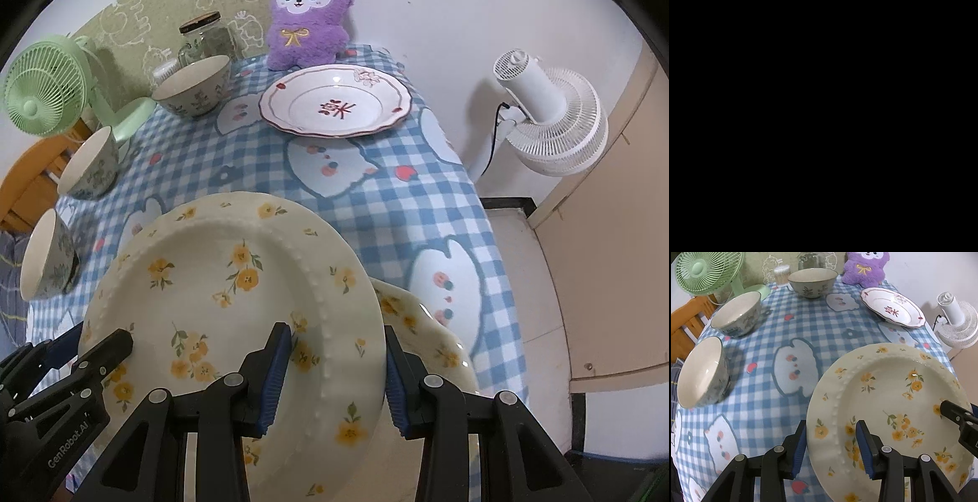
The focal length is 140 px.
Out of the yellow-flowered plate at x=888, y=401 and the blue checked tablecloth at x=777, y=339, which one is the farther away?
blue checked tablecloth
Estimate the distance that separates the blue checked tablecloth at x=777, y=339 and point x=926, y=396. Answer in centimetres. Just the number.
26.4
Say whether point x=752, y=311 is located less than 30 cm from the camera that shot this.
yes
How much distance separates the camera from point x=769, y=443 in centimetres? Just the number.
16.3
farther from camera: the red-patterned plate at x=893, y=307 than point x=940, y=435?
yes
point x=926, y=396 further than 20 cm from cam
no
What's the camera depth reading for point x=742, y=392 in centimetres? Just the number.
20.0
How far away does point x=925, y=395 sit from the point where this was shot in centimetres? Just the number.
12.6
